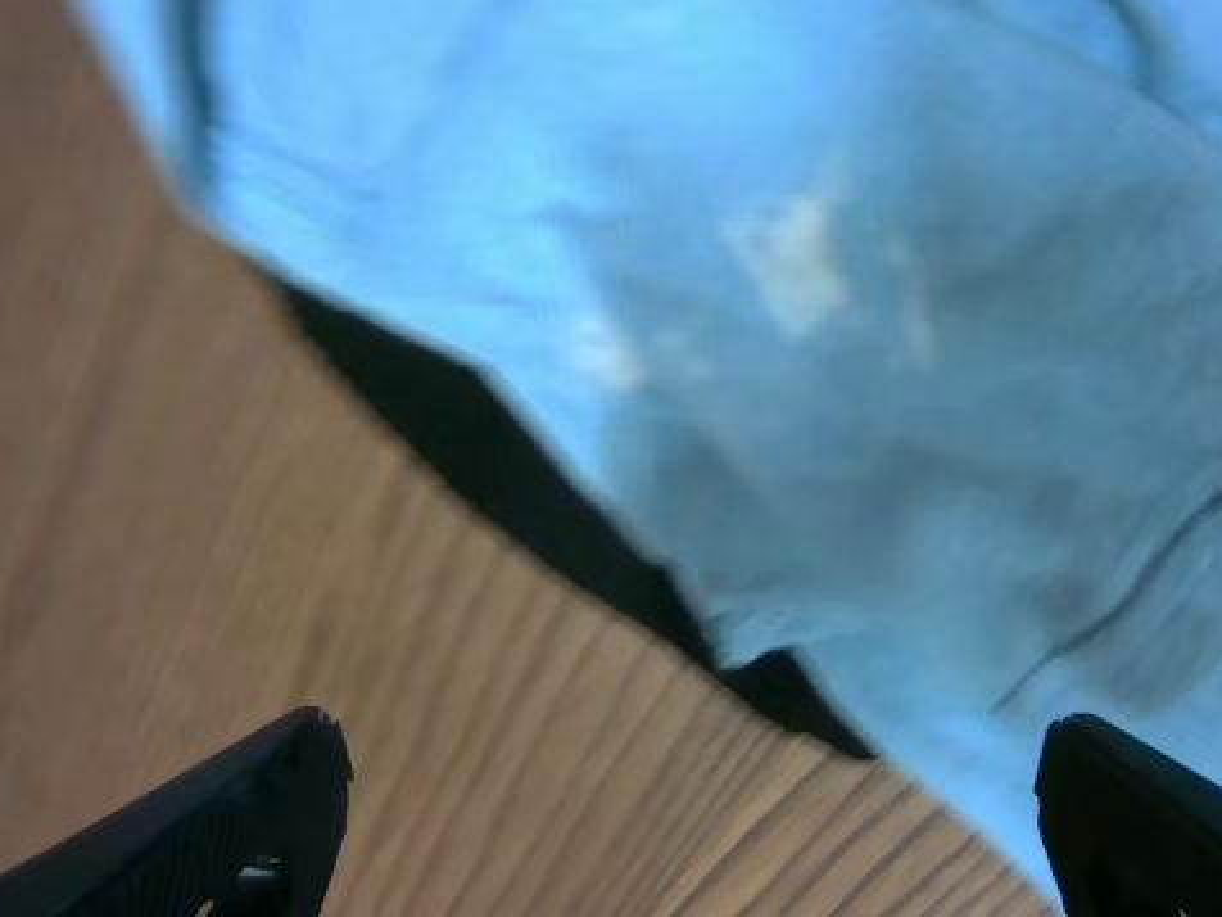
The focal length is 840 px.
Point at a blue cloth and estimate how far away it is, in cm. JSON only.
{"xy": [1002, 391], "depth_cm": 14.1}
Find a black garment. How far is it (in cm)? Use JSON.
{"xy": [427, 394], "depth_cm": 18.8}
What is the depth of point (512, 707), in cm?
21.6
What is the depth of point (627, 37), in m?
0.150
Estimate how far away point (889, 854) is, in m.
0.195
